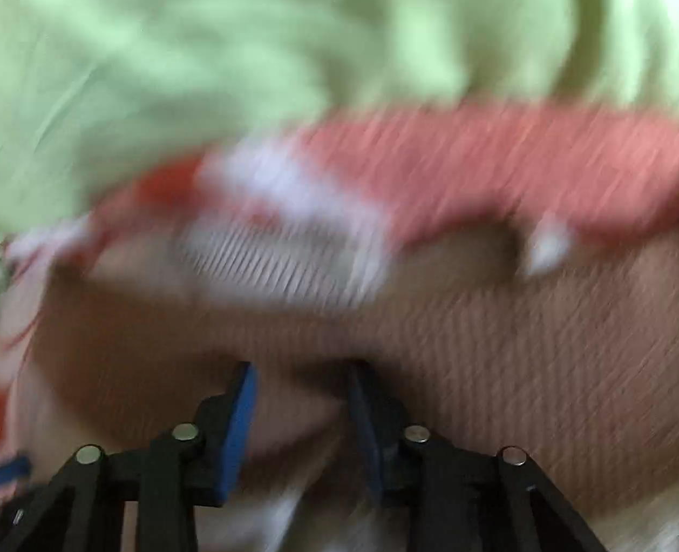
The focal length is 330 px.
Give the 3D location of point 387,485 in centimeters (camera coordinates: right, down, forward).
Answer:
(1.2, 4.8, 6.6)

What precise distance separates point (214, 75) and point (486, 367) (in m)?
0.174

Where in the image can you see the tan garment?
(521, 362)

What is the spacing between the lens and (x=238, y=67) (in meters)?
0.132

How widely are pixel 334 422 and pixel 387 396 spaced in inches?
1.00

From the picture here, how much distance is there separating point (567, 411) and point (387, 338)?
0.071 meters

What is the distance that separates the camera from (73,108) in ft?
0.490

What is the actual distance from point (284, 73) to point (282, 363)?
0.426 feet

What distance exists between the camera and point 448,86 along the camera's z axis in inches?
4.90

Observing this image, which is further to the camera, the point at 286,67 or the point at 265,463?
the point at 286,67

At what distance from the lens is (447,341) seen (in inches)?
4.30

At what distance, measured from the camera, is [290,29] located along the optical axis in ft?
0.360

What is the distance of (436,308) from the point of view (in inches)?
4.54

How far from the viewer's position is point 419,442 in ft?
0.243

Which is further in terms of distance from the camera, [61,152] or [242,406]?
[61,152]

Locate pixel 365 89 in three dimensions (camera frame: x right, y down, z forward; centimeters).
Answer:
(1.4, -8.6, 13.7)

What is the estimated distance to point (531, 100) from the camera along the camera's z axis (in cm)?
11.0

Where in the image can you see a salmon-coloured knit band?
(521,162)
